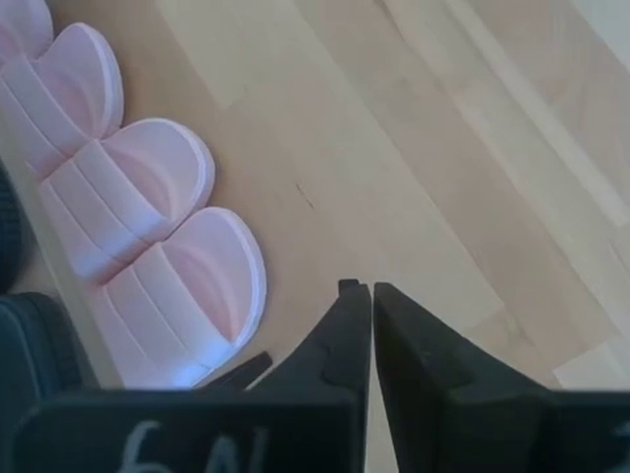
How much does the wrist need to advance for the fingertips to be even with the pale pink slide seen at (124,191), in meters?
0.226 meters.

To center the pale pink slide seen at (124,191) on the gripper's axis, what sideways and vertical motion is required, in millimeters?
Left by 176 millimeters, then down by 29 millimeters.

